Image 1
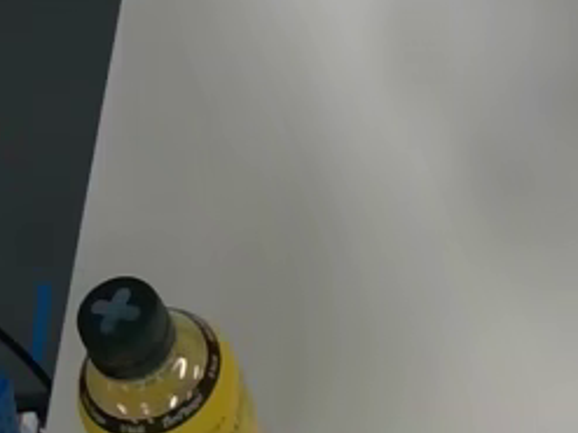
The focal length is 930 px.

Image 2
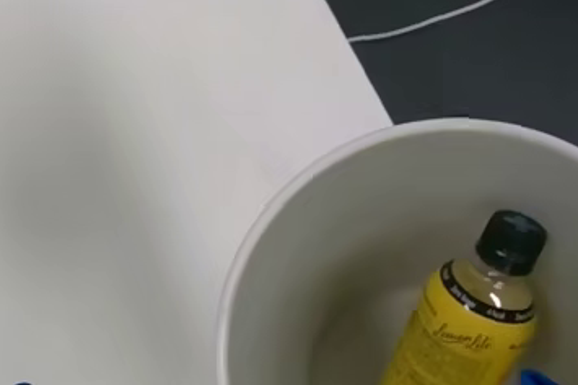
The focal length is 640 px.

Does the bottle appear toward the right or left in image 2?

right

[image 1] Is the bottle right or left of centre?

left

